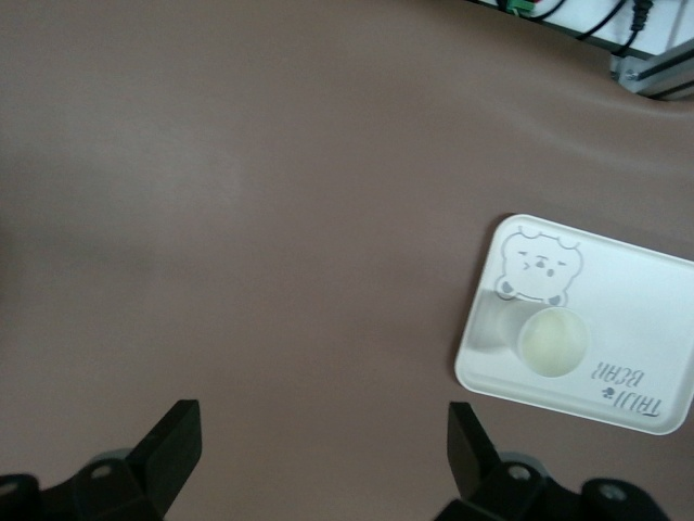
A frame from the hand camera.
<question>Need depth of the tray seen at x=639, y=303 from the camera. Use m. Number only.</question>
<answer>0.516</answer>
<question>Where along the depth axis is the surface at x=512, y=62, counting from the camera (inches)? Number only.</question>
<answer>18.8</answer>
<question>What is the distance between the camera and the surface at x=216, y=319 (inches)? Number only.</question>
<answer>19.4</answer>
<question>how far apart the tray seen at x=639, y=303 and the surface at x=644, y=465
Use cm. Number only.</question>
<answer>21.6</answer>
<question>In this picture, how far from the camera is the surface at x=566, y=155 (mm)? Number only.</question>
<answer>493</answer>
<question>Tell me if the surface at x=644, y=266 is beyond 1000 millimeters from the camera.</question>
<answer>no</answer>
